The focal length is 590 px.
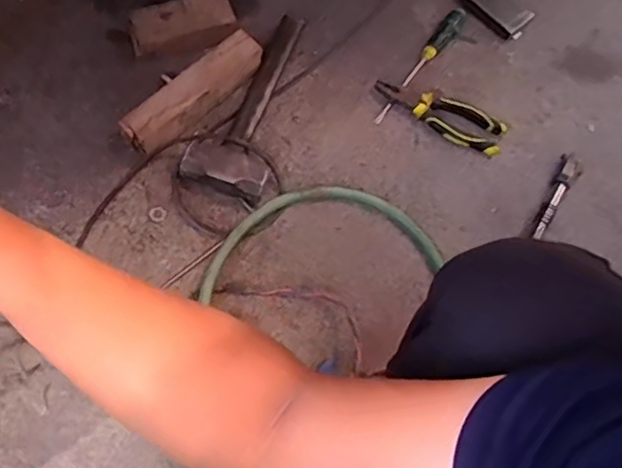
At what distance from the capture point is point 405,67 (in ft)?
3.02

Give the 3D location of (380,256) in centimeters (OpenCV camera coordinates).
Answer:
(9.0, 2.8, 80.9)

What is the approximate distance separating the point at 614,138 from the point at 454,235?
297 mm

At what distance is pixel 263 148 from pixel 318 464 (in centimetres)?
55.2

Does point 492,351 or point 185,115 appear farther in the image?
point 185,115

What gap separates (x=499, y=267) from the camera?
1.356 feet

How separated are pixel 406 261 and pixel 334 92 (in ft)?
0.91

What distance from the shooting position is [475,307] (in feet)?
1.29

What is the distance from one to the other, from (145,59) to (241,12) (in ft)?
0.55

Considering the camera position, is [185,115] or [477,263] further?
[185,115]

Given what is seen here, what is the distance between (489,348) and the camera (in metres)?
0.37

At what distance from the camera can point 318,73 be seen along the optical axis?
0.90 m

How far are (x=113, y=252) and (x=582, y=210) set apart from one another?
641 mm

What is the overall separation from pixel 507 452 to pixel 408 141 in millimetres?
632

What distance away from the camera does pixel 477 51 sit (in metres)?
0.95

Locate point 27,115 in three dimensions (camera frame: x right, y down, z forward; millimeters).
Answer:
(-406, -171, 804)

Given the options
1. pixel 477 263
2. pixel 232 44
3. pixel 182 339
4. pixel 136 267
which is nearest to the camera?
pixel 182 339

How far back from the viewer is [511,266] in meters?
0.41

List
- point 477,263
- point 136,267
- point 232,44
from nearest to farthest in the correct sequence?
point 477,263 < point 136,267 < point 232,44

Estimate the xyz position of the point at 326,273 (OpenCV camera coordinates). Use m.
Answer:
(0.018, 0.050, 0.790)

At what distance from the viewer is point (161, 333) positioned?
35.6 cm

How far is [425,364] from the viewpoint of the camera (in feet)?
1.28

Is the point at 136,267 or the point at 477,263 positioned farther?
the point at 136,267
